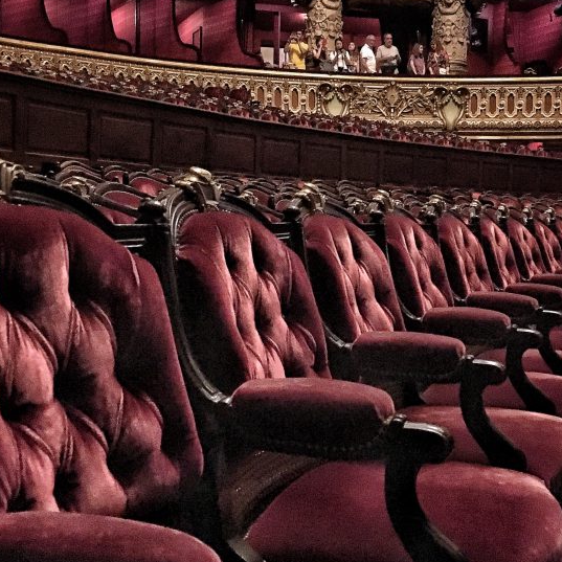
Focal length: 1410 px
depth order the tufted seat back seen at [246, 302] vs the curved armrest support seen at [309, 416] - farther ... The tufted seat back.
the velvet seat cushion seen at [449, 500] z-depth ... 2.29 meters.
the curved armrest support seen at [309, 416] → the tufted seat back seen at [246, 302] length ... 0.41 meters.
